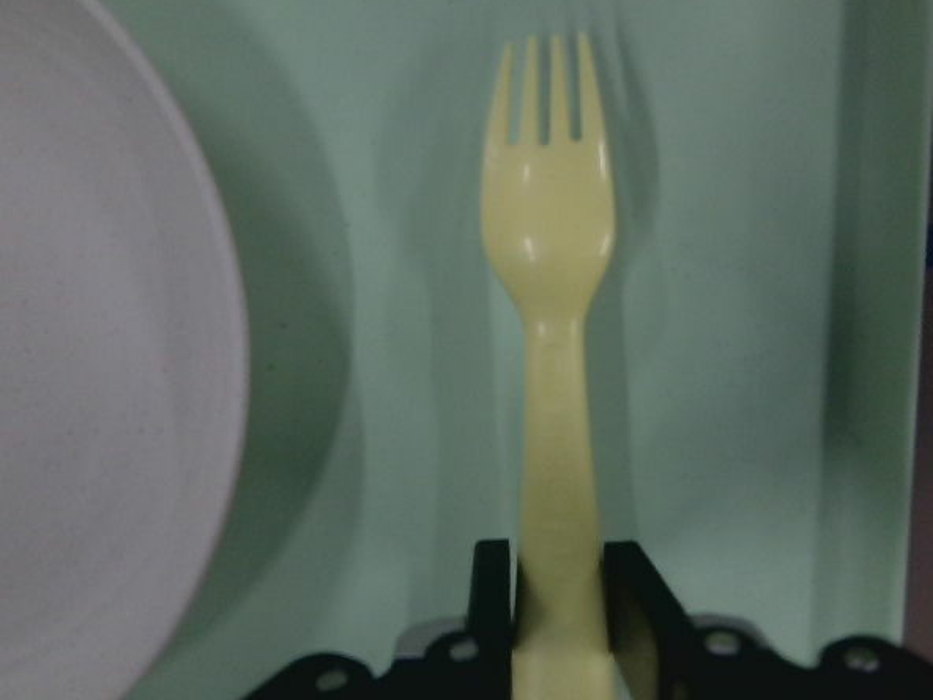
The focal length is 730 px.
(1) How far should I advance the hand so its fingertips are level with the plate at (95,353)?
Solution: Roughly 14 millimeters.
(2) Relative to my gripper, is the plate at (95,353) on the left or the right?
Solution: Left.
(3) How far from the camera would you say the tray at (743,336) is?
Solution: Roughly 165 millimeters.
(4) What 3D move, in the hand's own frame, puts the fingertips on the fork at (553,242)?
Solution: Left 2 millimeters / up 75 millimeters / forward 6 millimeters.
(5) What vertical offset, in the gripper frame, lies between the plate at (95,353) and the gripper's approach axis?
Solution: Up 50 millimeters.
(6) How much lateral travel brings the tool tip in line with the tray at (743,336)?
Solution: Right 41 millimeters.
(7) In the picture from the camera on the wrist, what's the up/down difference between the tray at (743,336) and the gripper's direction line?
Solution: Up 54 millimeters.
